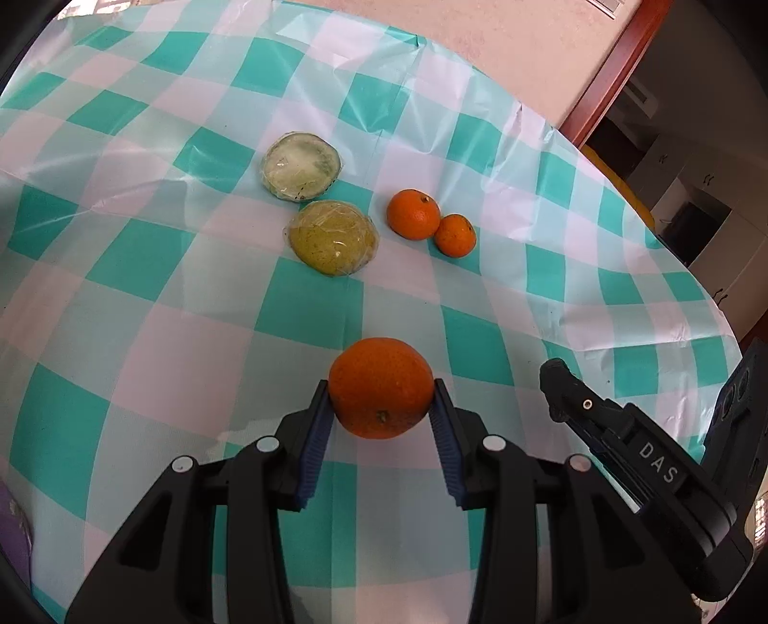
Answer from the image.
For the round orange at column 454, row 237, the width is 3.6 cm.
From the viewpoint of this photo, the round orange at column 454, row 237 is 23.9 cm away.
